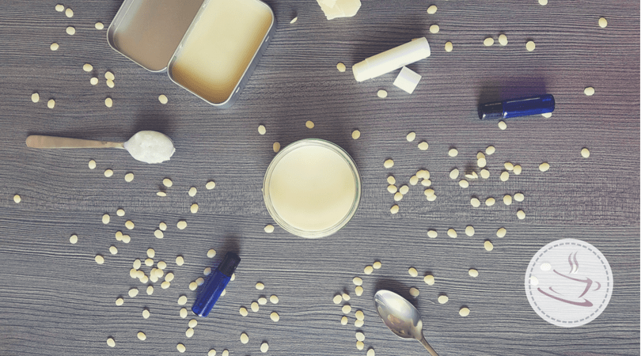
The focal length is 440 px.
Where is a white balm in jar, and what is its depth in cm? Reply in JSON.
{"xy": [312, 188], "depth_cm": 33.9}
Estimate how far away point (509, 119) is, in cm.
35.2
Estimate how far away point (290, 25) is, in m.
0.355
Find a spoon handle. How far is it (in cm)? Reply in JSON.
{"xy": [67, 142], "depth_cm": 36.0}
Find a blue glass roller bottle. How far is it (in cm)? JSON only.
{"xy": [517, 107], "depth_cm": 33.7}
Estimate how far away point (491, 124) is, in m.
0.352
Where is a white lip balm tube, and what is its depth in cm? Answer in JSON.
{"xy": [392, 59], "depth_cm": 33.9}
